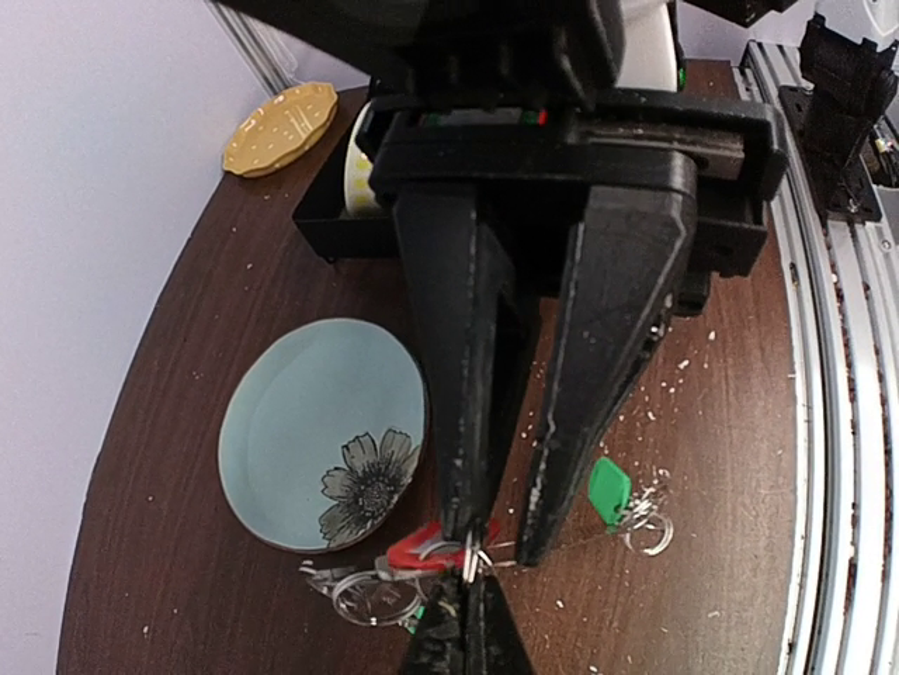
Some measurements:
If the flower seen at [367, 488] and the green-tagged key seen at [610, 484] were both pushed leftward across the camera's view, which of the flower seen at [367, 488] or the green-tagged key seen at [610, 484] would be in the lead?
the flower
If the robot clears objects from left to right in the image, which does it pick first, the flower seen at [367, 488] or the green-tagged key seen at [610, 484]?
the flower
